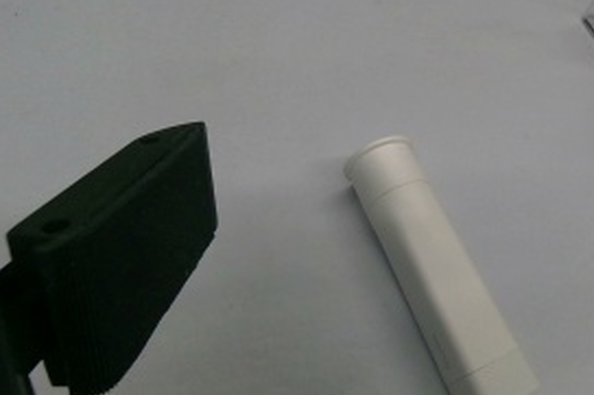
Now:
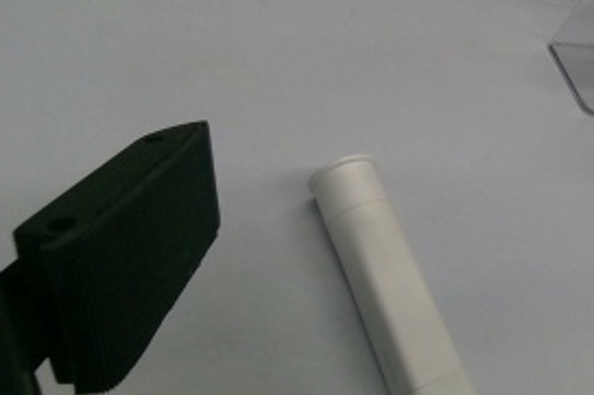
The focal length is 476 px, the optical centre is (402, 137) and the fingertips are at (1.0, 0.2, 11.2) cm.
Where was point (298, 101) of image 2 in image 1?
[328, 91]
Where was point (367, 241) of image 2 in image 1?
[408, 223]
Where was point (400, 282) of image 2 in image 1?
[446, 263]
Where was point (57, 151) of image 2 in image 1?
[97, 154]
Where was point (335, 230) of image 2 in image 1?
[374, 215]
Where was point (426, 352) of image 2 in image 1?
[479, 334]
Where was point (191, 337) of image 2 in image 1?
[235, 330]
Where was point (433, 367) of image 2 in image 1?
[487, 349]
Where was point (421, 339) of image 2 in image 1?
[472, 321]
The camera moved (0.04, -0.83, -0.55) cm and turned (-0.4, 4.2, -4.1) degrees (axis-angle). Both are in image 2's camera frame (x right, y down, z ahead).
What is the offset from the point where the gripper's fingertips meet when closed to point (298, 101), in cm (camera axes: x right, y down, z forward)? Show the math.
In image 1: (328, 91)
Lens distortion: small
Without the rotation = (328, 91) rotated by (0.4, -4.2, 4.1) degrees = (295, 80)
Shift in y = 80 - 101 = -21 px
Pixels from centre = 80 - 137 = -57 px
Depth = (focal length * move down - pixels from centre * move ahead) / shift = (476 * (-0.83) - (-57) * (-0.55)) / (-21) = (-395.08 - 31.35) / (-21) = -426.43 / (-21) = 20.3 cm
Right of the camera = (x - centre x) * depth / focal length = (298 - 402) * 20.3 / 476 = -4.4 cm
Down from the camera = (y - centre y) * depth / focal length = (101 - 137) * 20.3 / 476 = -1.5 cm
Offset = (right, down, depth) - fingertips = (-4.4, -1.5, 20.3) - (1.0, 0.2, 11.2) = (-5.4, -1.7, 9.1) cm
Between the fingers? no
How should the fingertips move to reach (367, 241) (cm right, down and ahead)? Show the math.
In image 1: (408, 223)
Lens distortion: small
Without the rotation = (408, 223) rotated by (0.4, -4.2, 4.1) degrees = (367, 219)
Shift in y = 219 - 241 = -22 px
Pixels from centre = 219 - 137 = 82 px
Depth = (focal length * move down - pixels from centre * move ahead) / shift = (476 * (-0.83) - 82 * (-0.55)) / (-22) = (-395.08 - (-45.1)) / (-22) = -349.98 / (-22) = 15.9 cm
Right of the camera = (x - centre x) * depth / focal length = (367 - 402) * 15.9 / 476 = -1.2 cm
Down from the camera = (y - centre y) * depth / focal length = (241 - 137) * 15.9 / 476 = 3.5 cm
Offset = (right, down, depth) - fingertips = (-1.2, 3.5, 15.9) - (1.0, 0.2, 11.2) = (-2.2, 3.3, 4.7) cm
Between the fingers? no
